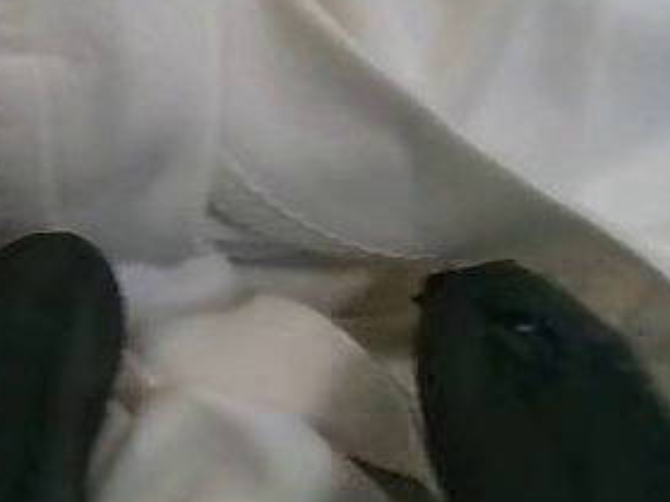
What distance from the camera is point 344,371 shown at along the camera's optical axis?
0.354 feet

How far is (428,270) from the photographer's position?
11.6 centimetres

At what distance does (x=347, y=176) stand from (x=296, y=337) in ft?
0.061

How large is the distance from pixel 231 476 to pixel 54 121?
0.126ft

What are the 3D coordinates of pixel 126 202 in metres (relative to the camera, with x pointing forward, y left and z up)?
(0.097, 0.021, 0.005)

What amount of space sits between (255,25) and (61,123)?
23 mm

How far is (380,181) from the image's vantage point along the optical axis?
107 mm

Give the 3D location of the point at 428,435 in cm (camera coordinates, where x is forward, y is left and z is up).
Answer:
(10.3, -0.9, -1.9)

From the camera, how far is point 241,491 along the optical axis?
0.313ft

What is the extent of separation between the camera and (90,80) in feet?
0.284

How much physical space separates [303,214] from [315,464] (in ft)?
0.087

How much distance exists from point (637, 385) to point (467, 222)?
0.116 ft

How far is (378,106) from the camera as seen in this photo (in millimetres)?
102

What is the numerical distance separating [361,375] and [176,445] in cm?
2.3

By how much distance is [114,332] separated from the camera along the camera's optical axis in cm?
9.2

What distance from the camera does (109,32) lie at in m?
0.085

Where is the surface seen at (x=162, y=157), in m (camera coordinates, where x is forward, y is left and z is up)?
(0.094, 0.017, 0.009)

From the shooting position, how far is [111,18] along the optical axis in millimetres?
84
